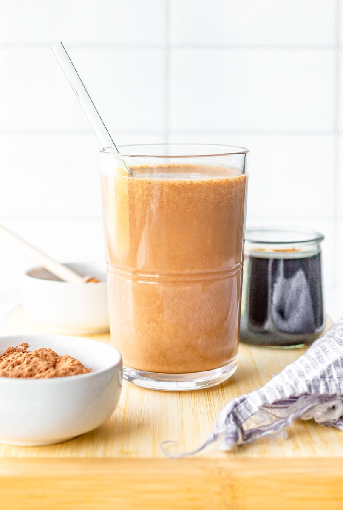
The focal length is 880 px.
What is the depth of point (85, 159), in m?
0.771
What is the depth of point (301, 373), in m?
0.488
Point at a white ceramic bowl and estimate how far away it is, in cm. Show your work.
Pixel: (66, 301)
Endpoints: (22, 288), (107, 312)
Size in pixels = √((107 − 22)² + (312 − 288)²) = 88 px
Real size ≈ 6.2 cm
Depth = focal length × real size / size in pixels = 880 × 6.2 / 88 = 62.0 cm
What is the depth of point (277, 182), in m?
0.777
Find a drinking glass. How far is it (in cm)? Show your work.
Pixel: (174, 260)
Endpoints: (174, 145), (176, 388)
Size in pixels = √((176 − 174)² + (388 − 145)²) = 243 px
Real size ≈ 14.2 cm
Depth = focal length × real size / size in pixels = 880 × 14.2 / 243 = 51.4 cm
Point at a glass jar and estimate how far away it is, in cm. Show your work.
Pixel: (282, 288)
Endpoints: (281, 345), (282, 229)
Size in pixels = √((282 − 281)² + (345 − 229)²) = 116 px
Real size ≈ 7.9 cm
Depth = focal length × real size / size in pixels = 880 × 7.9 / 116 = 59.9 cm
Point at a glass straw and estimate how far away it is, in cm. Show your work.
Pixel: (83, 97)
Endpoints: (56, 45), (127, 170)
Size in pixels = √((127 − 56)² + (170 − 45)²) = 144 px
Real size ≈ 8.6 cm
Depth = focal length × real size / size in pixels = 880 × 8.6 / 144 = 52.6 cm
